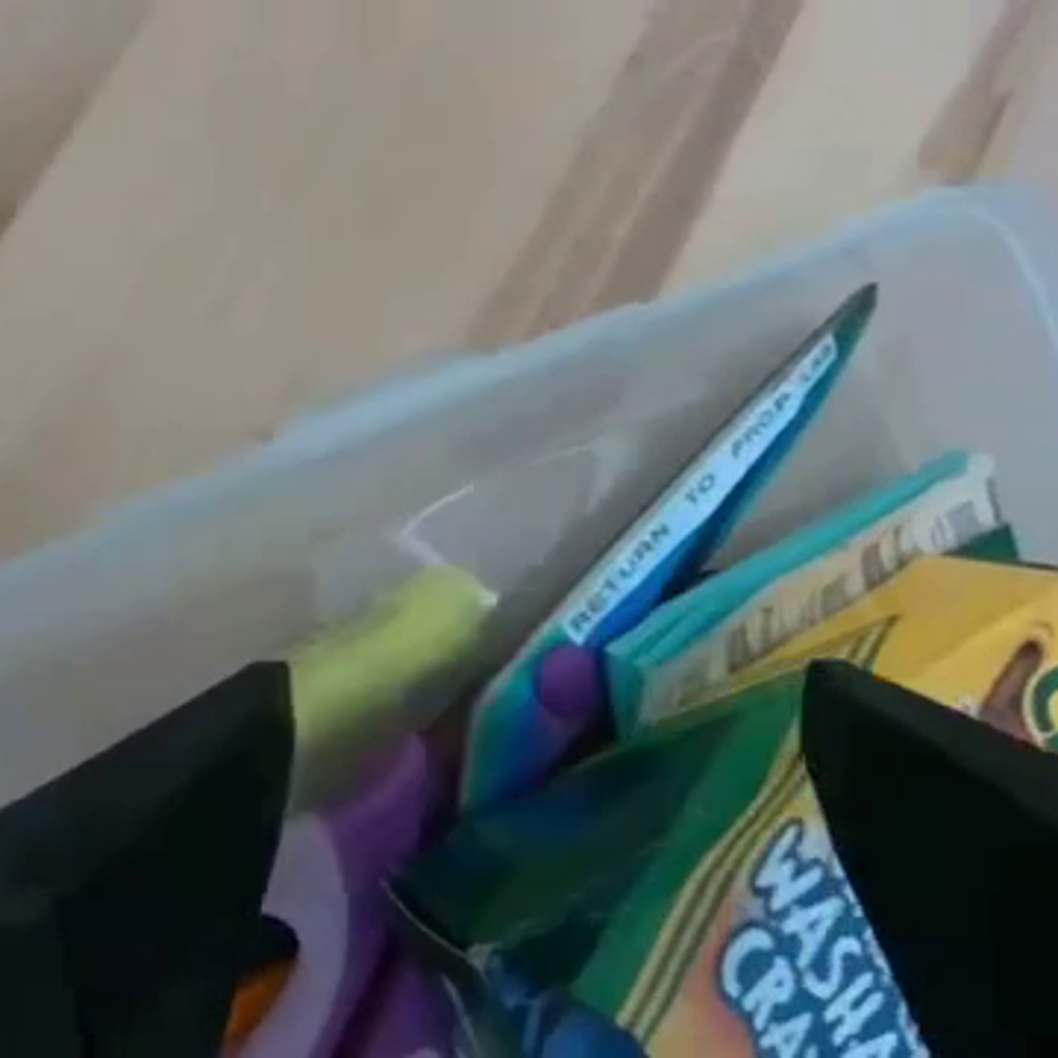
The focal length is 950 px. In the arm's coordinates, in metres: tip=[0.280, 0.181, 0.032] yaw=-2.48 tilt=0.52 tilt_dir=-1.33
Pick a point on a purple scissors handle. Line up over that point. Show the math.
Purple scissors handle: pixel (362, 839)
Where the gripper would land: (497, 685)
Error right in the image ≈ -0.019 m
Error up in the image ≈ -0.019 m
Image right, in the arm's axes = (cos(yaw), sin(yaw)) = (cos(-2.48), sin(-2.48)) = (-0.789, -0.614)
Image up, in the arm's axes = (-sin(yaw), cos(yaw)) = (0.614, -0.789)
Move = error right × image right + error up × image up = -0.019 × (-0.789, -0.614) + (-0.019) × (0.614, -0.789) = (0.003, 0.027) m
Goal = tip + move = (0.280, 0.181) + (0.003, 0.027) = (0.283, 0.208) m
Length of the move = √(0.003² + 0.027²) = 0.027 m
Lined up before moving (within 0.02 m)? 0.027 ≥ 0.02, so no
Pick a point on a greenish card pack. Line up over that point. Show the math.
Greenish card pack: pixel (800, 601)
Where the gripper would land: (497, 685)
Error right in the image ≈ 0.044 m
Error up in the image ≈ 0.011 m
Image right, in the arm's axes = (cos(yaw), sin(yaw)) = (cos(-2.48), sin(-2.48)) = (-0.789, -0.614)
Image up, in the arm's axes = (-sin(yaw), cos(yaw)) = (0.614, -0.789)
Move = error right × image right + error up × image up = 0.044 × (-0.789, -0.614) + 0.011 × (0.614, -0.789) = (-0.028, -0.036) m
Goal = tip + move = (0.280, 0.181) + (-0.028, -0.036) = (0.252, 0.145) m
Length of the move = √((-0.028)² + (-0.036)²) = 0.046 m
Lined up before moving (within 0.02 m)? 0.046 ≥ 0.02, so no
